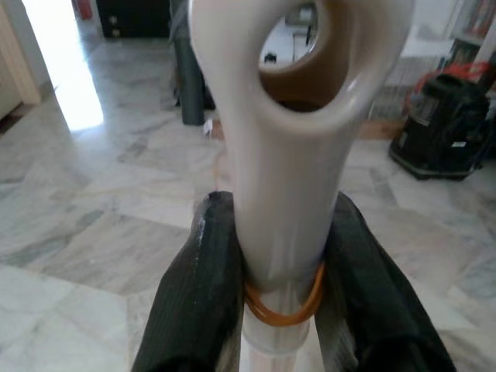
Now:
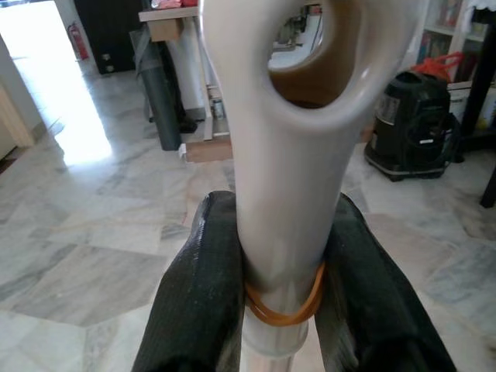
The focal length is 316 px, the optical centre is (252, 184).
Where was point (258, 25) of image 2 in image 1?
moved
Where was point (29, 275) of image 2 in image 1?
[56, 238]
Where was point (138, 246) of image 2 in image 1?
[170, 218]
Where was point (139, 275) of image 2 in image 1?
[175, 248]
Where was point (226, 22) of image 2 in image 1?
moved
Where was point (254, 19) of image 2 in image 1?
moved
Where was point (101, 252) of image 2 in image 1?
[132, 221]
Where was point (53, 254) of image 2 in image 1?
[80, 219]
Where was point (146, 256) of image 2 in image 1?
[181, 230]
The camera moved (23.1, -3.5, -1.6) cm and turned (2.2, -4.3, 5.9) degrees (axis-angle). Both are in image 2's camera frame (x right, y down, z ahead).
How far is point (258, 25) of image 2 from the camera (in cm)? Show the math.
Same point in image 1: it moved, so can't triangulate
Estimated depth ≈ 8.1 cm
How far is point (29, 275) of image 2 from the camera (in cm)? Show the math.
Same point in image 1: (56, 238)
Lens distortion: small
Without the rotation = (56, 238) rotated by (-2.2, 4.3, -5.9) degrees = (93, 266)
Disparity in x = 93 − 29 = 64 px
Pixels from centre = 93 − 252 = -159 px
Depth = (focal length × move right − pixels from centre × move ahead) / disparity = (316 × 23.1 − (-159) × (-1.6)) / 64 = (7299.6 − 254.4) / 64 = 7045.2 / 64 = 110.1 cm
